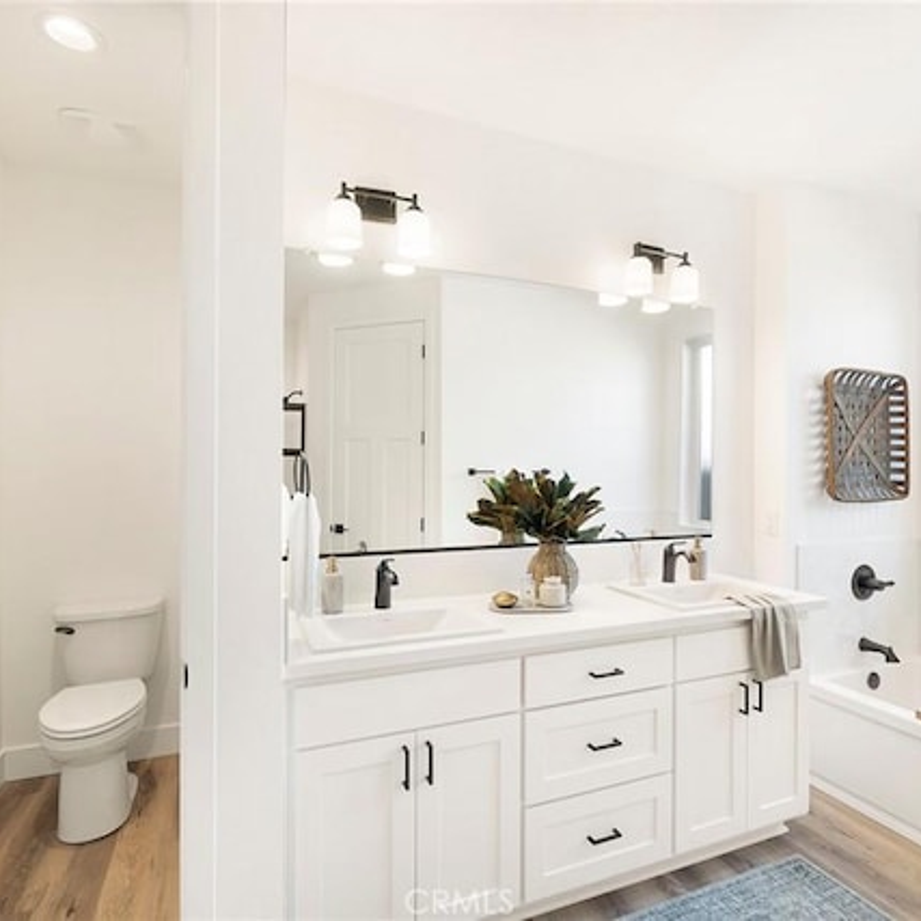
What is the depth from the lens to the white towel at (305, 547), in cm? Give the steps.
Opposite edges: (304, 493), (302, 616)
Actual span across the line of sight ~ 35.9 cm
Span in the image = sqrt((304 - 302)**2 + (616 - 493)**2) = 123 px
Focal length ~ 590 px
Distance = focal length * actual span / span in the image = 590 * 35.9 / 123 = 172.2 cm
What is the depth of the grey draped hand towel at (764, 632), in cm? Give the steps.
Opposite edges: (761, 594), (781, 677)
Actual span across the line of sight ~ 29.0 cm
Span in the image = sqrt((781 - 761)**2 + (677 - 594)**2) = 85 px
Distance = focal length * actual span / span in the image = 590 * 29.0 / 85 = 201.3 cm
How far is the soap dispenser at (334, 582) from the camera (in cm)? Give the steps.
Opposite edges: (333, 557), (332, 614)
Actual span across the line of sight ~ 18.1 cm
Span in the image = sqrt((333 - 332)**2 + (614 - 557)**2) = 57 px
Distance = focal length * actual span / span in the image = 590 * 18.1 / 57 = 187.4 cm
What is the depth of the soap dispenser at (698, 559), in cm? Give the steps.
Opposite edges: (697, 537), (697, 581)
Actual span across the line of sight ~ 17.6 cm
Span in the image = 581 - 537 = 44 px
Distance = focal length * actual span / span in the image = 590 * 17.6 / 44 = 236.0 cm
